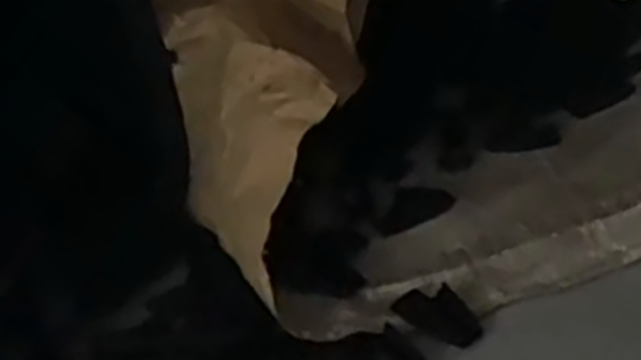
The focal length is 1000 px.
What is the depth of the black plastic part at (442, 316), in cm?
44.4
